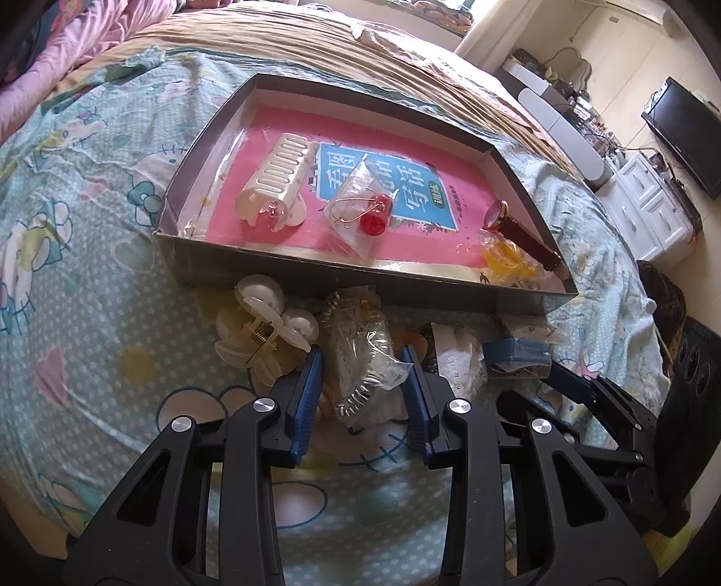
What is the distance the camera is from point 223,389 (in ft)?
0.357

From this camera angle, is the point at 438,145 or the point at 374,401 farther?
the point at 438,145

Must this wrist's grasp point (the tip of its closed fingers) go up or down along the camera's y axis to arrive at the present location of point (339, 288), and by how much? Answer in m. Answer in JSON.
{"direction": "up", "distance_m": 0.035}

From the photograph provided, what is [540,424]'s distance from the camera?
0.205 feet

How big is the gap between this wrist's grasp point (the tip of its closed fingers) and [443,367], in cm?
4.1

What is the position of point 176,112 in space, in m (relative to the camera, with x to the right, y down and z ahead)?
(-0.183, -0.175, 0.190)

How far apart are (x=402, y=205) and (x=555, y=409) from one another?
20.7 cm

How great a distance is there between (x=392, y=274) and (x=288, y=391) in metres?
0.068

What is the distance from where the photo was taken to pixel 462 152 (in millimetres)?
305

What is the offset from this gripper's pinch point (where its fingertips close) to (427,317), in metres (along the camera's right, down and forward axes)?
(0.042, -0.017, 0.038)

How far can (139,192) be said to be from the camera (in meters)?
0.137

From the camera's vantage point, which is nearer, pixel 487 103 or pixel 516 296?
pixel 516 296

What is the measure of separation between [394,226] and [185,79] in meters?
0.346

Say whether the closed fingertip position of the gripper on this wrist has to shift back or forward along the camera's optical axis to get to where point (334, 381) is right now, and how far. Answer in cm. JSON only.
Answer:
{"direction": "back", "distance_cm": 2.2}

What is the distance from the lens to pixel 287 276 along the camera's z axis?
12.2 centimetres

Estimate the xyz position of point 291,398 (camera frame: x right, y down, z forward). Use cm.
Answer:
(-2.2, 3.5, 8.3)

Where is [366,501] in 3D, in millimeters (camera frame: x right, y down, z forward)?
(3, 98, 100)

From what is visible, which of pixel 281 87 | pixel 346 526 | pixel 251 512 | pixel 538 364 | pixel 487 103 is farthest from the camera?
pixel 487 103

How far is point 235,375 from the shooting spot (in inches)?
4.50

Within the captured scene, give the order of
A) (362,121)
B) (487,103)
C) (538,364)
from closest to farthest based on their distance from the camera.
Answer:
1. (538,364)
2. (362,121)
3. (487,103)

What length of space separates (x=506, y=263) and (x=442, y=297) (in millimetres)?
90

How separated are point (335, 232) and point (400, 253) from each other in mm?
51

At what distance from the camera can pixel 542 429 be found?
0.060 meters

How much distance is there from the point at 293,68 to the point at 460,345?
431 millimetres

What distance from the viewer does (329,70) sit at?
1.168 feet

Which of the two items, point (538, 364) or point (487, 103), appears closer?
point (538, 364)

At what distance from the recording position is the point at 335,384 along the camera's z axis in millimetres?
108
